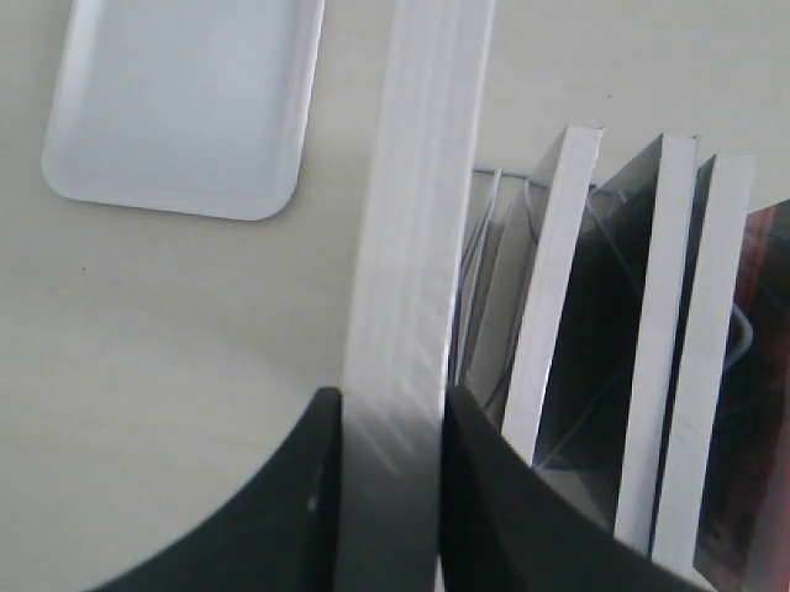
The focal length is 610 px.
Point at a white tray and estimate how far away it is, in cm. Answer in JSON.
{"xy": [187, 100], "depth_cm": 45.9}
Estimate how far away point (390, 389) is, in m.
0.097
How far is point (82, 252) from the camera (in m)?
0.457
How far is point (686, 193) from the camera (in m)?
0.195
